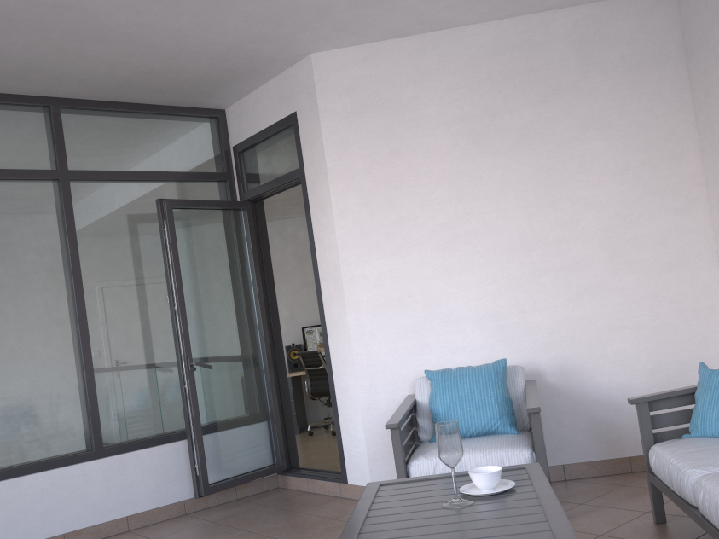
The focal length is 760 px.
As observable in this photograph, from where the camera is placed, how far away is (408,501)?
108 inches

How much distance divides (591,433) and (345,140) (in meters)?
2.39

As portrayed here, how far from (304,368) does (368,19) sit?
5.29 meters

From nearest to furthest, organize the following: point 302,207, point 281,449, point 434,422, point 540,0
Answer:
1. point 434,422
2. point 540,0
3. point 281,449
4. point 302,207

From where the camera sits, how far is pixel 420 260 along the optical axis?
4773mm

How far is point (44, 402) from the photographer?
189 inches

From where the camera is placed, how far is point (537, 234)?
4682 mm

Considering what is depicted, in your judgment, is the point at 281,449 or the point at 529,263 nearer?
the point at 529,263

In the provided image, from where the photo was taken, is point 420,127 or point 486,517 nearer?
point 486,517

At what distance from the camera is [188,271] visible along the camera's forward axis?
206 inches

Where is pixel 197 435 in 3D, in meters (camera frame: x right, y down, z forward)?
(-1.08, 1.10, 5.02)

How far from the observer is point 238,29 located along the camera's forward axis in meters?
4.40

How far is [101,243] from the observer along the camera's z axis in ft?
16.9

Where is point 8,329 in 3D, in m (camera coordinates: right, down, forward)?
(-2.18, 0.37, 4.73)

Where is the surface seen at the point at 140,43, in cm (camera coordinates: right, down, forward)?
(-126, -130, 441)

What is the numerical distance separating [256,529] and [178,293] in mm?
1619

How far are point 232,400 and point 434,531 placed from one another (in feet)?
10.6

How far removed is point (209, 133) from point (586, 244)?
291cm

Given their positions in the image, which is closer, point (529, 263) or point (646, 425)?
point (646, 425)

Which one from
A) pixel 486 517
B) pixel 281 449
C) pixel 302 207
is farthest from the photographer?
pixel 302 207

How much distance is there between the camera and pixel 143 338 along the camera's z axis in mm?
5245

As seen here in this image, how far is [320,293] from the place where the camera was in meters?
5.03

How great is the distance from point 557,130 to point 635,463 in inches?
82.8
